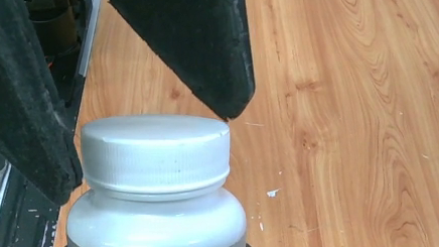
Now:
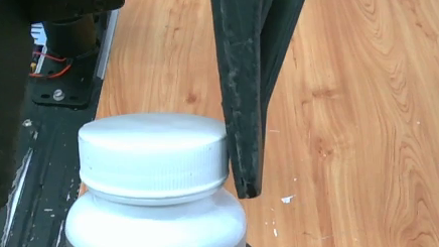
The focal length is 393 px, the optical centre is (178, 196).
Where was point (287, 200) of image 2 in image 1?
[272, 193]
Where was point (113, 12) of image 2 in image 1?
[94, 9]
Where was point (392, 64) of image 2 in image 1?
[374, 55]
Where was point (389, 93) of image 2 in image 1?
[371, 84]
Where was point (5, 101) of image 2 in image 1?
moved
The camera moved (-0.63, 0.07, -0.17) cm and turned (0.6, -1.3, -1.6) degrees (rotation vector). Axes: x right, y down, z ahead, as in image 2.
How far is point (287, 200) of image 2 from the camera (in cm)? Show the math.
In image 1: (272, 193)
Lens distortion: small
Corrected for the turn = (272, 193) rotated by (-0.6, 1.3, 1.6) degrees = (281, 200)
Shift in x = 281 - 287 = -6 px, too small to triangulate
Depth by eye ≈ 42.5 cm
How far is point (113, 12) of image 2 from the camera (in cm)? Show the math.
In image 1: (94, 9)
Lens distortion: small
Corrected for the turn = (94, 9) rotated by (-0.6, 1.3, 1.6) degrees = (109, 13)
Shift in x = 109 - 113 = -4 px, too small to triangulate
Depth by eye ≈ 57.0 cm
